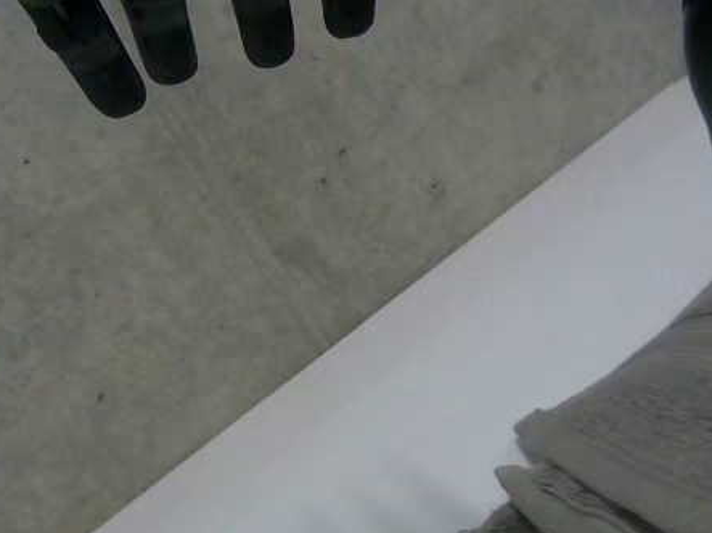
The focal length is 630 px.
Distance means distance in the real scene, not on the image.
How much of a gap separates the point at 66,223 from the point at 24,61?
0.497 feet

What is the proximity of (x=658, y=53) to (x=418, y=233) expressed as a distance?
45.6cm

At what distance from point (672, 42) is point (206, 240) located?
0.71 meters

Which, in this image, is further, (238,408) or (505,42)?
(505,42)

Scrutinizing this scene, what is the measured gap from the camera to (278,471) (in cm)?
47.7

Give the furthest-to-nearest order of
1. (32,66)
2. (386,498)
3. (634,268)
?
(32,66) > (634,268) > (386,498)

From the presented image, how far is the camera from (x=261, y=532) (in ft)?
1.34

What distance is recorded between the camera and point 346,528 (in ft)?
1.18

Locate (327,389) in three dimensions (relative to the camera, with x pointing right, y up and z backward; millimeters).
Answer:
(-26, -112, -573)

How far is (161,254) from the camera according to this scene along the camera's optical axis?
0.62 metres

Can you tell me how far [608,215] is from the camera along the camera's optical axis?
0.56 m

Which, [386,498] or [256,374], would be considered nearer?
[386,498]

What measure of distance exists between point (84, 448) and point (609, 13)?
0.82 meters

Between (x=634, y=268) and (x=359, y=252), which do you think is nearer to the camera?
(x=634, y=268)

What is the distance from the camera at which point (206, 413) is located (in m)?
0.63

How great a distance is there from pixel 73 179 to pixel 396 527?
44.4 cm

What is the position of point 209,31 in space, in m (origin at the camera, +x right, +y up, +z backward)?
(-0.148, 0.238, -0.641)

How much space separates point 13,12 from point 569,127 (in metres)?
0.63

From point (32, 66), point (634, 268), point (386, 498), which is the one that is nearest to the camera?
point (386, 498)

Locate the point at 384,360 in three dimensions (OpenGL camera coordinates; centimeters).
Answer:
(2.6, -8.3, -55.7)

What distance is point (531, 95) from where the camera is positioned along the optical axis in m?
0.79

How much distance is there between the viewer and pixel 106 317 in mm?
602

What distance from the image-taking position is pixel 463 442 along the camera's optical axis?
370 millimetres
